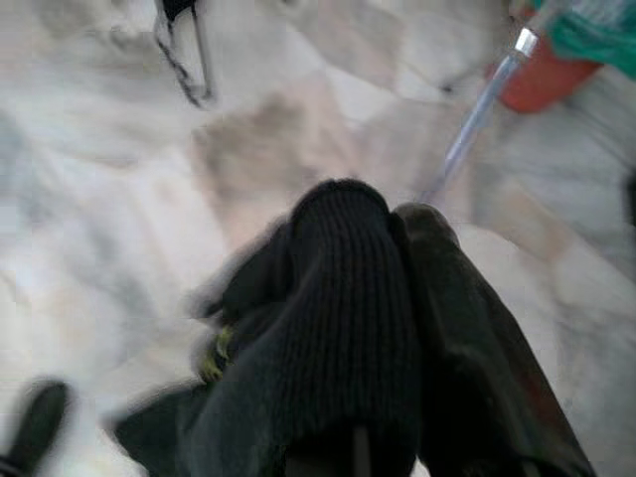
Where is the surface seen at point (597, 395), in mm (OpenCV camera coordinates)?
(556, 323, 792)

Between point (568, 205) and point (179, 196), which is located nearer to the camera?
point (179, 196)

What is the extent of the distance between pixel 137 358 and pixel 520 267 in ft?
2.448

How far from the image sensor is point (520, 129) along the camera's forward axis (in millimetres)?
958

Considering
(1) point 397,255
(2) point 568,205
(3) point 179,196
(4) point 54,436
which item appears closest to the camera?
(1) point 397,255

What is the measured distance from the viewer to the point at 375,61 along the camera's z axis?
0.950 m

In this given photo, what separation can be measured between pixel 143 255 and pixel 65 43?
0.511 meters

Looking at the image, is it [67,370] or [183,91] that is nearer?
[67,370]

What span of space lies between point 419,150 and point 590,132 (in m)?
0.482

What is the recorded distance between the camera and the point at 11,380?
59.8 cm

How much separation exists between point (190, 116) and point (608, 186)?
968 millimetres

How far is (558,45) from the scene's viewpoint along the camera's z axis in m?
0.768

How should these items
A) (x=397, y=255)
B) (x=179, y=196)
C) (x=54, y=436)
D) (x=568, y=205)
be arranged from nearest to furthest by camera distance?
(x=397, y=255) → (x=54, y=436) → (x=179, y=196) → (x=568, y=205)

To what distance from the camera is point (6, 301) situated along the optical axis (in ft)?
2.071

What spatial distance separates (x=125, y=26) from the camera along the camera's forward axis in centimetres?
86.7

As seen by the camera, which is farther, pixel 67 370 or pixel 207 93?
pixel 207 93

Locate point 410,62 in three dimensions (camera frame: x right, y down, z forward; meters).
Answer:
(0.226, -0.413, 0.971)

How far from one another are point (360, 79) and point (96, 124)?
1.857ft

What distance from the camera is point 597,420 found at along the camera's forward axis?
781 mm

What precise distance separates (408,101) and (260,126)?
35.0 centimetres

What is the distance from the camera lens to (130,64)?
33.10 inches

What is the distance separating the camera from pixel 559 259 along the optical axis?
85.6 cm

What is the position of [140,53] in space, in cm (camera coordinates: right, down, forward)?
(-37.7, -38.2, 85.1)
